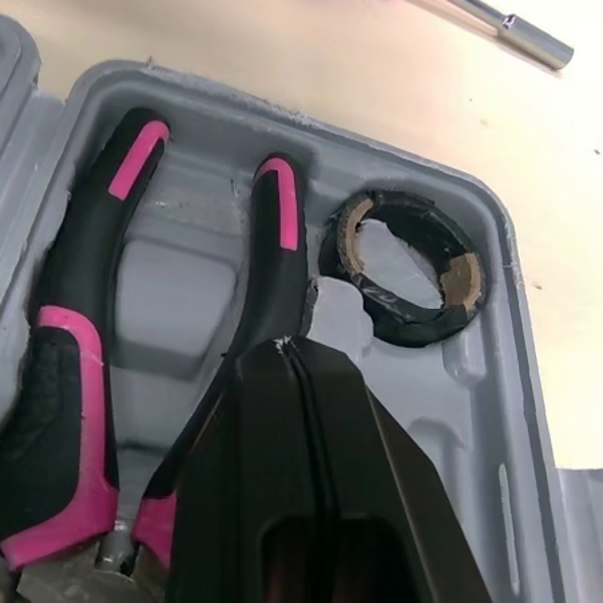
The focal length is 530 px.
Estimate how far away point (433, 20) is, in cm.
21.7
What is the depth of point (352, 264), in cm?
13.1
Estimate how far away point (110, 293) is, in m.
0.112
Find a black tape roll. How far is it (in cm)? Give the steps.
Location: (404, 324)
Opposite edges: (349, 200), (458, 329)
Apparent span = √((458 - 349)² + (329 - 200)²) = 169 px
Physical span ≈ 4.3 cm
Depth = focal length · physical span / apparent span = 530 · 4.3 / 169 = 13.5 cm
